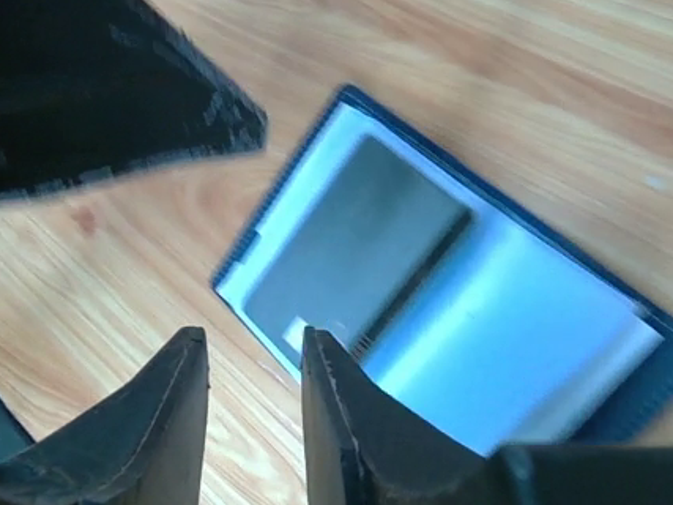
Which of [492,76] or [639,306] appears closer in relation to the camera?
[639,306]

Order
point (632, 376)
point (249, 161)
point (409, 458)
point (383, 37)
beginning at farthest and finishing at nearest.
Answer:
point (249, 161) > point (383, 37) > point (632, 376) > point (409, 458)

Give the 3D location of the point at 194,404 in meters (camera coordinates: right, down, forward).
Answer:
(-0.024, 0.025, 0.109)

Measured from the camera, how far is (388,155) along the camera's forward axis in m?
0.249

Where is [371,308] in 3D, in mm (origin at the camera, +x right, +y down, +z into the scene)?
(12, 20, 247)

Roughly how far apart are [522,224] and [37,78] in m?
0.154

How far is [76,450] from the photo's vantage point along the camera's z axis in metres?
0.077

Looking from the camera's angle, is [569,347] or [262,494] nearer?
[569,347]

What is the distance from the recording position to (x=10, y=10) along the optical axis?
141mm

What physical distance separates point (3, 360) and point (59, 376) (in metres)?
0.046

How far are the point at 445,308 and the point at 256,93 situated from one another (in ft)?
0.414

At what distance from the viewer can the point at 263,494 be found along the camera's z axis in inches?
10.88

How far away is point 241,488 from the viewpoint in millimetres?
281

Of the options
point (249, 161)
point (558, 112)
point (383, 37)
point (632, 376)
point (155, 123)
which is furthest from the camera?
point (249, 161)

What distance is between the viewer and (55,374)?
0.335 meters

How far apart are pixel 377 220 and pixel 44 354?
201 millimetres

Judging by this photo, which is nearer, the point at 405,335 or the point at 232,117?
the point at 232,117

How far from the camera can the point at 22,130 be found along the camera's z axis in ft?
0.508

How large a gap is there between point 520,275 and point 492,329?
0.063ft

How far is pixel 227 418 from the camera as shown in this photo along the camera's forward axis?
0.941ft

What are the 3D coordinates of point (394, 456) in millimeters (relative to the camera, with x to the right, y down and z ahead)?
(6, 23, 78)

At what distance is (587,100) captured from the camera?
0.234 metres
